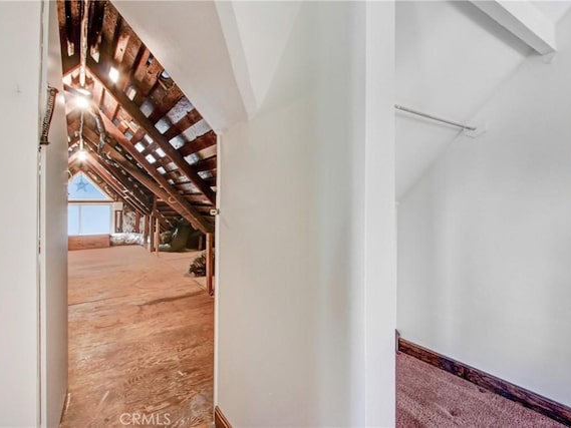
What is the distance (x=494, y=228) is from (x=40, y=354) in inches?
82.3

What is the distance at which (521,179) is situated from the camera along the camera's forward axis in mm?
1503

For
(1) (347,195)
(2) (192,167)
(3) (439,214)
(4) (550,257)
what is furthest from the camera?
(2) (192,167)

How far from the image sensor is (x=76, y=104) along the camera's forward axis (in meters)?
2.44

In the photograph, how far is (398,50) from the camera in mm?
1108

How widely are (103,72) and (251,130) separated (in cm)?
187

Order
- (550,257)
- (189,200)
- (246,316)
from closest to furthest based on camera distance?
(246,316), (550,257), (189,200)

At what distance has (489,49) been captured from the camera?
4.36ft

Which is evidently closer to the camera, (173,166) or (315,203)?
(315,203)

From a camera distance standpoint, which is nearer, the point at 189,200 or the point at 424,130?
the point at 424,130

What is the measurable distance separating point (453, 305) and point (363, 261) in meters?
1.55

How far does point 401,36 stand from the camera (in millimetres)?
1080

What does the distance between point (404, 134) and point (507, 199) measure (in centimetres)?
67

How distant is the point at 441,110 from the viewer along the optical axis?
1.52m

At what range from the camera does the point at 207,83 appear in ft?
3.42

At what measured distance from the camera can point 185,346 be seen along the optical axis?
2136mm

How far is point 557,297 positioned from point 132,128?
12.2 feet

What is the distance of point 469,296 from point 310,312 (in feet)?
4.72

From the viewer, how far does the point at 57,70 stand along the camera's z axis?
1.11 meters

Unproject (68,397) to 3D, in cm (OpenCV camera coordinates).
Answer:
(-120, 101, 150)

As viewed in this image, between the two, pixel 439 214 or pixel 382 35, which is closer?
pixel 382 35

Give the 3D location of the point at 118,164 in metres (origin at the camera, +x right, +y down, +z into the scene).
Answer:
(-2.28, -0.67, 3.73)

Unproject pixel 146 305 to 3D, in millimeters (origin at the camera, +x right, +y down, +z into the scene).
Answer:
(-1522, 993, 2977)
